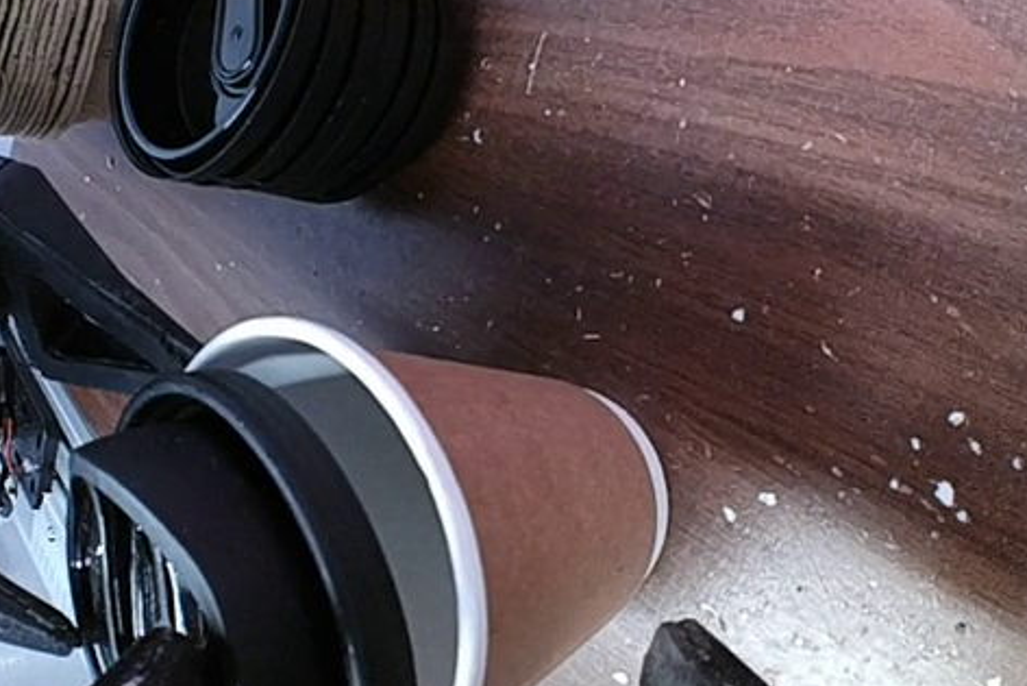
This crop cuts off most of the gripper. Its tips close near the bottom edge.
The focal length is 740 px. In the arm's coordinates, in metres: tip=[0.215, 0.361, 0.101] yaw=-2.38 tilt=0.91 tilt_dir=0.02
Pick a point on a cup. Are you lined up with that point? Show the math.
Cup: pixel (514, 497)
Where the gripper would land if lowered vertically: (423, 670)
Error right in the image ≈ 0.003 m
Error up in the image ≈ 0.023 m
Image right, in the arm's axes = (cos(yaw), sin(yaw)) = (cos(-2.38), sin(-2.38)) = (-0.724, -0.690)
Image up, in the arm's axes = (-sin(yaw), cos(yaw)) = (0.690, -0.724)
Move = error right × image right + error up × image up = 0.003 × (-0.724, -0.690) + 0.023 × (0.690, -0.724) = (0.014, -0.019) m
New position = tip + move = (0.215, 0.361) + (0.014, -0.019) = (0.229, 0.342) m
Distance to move = √(0.014² + (-0.019)²) = 0.024 m
Lined up (within 0.02 m)? 0.024 ≥ 0.02, so no
